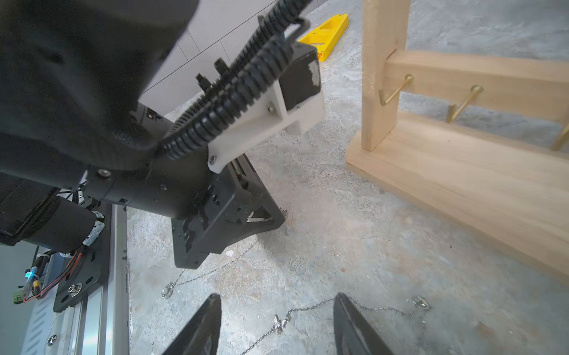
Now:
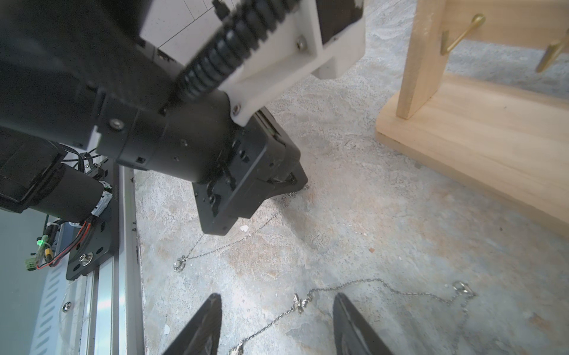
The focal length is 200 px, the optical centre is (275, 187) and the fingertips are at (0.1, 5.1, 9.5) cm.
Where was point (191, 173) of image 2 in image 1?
[170, 211]
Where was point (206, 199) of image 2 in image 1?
[182, 234]
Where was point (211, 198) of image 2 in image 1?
[186, 234]
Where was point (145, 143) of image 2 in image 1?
[128, 187]
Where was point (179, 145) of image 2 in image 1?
[159, 189]
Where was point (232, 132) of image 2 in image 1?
[209, 176]
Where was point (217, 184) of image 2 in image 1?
[193, 221]
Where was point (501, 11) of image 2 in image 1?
[424, 73]
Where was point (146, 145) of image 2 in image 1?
[129, 188]
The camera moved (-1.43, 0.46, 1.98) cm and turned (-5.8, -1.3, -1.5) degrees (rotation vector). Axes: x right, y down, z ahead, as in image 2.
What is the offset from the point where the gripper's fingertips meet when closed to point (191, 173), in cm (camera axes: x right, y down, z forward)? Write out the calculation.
Same point in image 1: (170, 211)
Lens distortion: small, but non-square pixels can throw off triangulation
Estimated depth ~ 12.9 cm
Right of the camera = (x - centre x) * depth / focal length = (191 - 275) * 12.9 / 200 = -5.4 cm
Down from the camera = (y - centre y) * depth / focal length = (173 - 187) * 12.9 / 200 = -0.9 cm
From the fingertips = (right, down, depth) - fingertips = (-5.4, -0.9, 12.9) - (0.1, 5.1, 9.5) = (-5.5, -6.0, 3.4) cm
If I closed now, would that point be between the fingertips? no
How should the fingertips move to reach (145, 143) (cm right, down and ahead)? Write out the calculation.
Same point in image 1: (128, 187)
Lens distortion: small, but non-square pixels can throw off triangulation
Estimated depth ~ 10.7 cm
Right of the camera ~ -7.0 cm
Down from the camera ~ -2.2 cm
From the fingertips = (right, down, depth) - fingertips = (-7.0, -2.2, 10.7) - (0.1, 5.1, 9.5) = (-7.1, -7.3, 1.2) cm
If I closed now, would that point be between the fingertips? no
